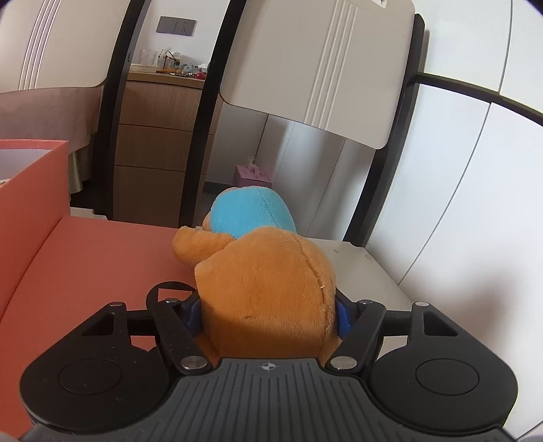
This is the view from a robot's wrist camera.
Measured from the camera, point (242, 288) is 11 centimeters away.
The distance from the camera to point (106, 88) is 23 centimeters.
Seen from the camera, the white bench @ (373, 272) lies further off than the coral mat @ (85, 265) by about 20 centimeters.
Looking through the camera, point (96, 57) is about 21 centimeters away.
As the crow flies, the white bench @ (373, 272) to point (225, 66) is 37 centimeters.
